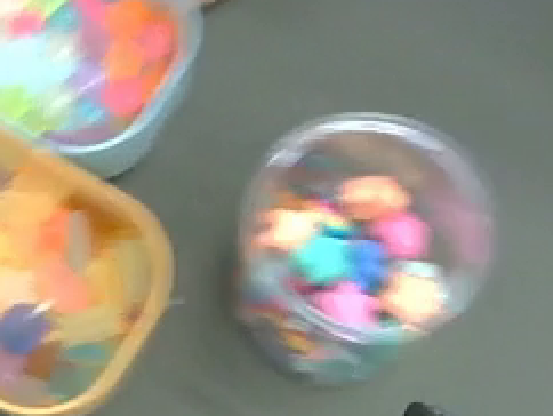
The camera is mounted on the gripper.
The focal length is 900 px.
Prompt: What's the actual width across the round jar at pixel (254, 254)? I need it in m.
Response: ~0.11 m

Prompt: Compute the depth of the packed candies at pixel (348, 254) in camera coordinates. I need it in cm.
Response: ~36 cm

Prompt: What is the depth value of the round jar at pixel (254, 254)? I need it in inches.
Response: ~14 in

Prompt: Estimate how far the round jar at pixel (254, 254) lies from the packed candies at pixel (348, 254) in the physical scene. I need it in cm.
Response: ~4 cm

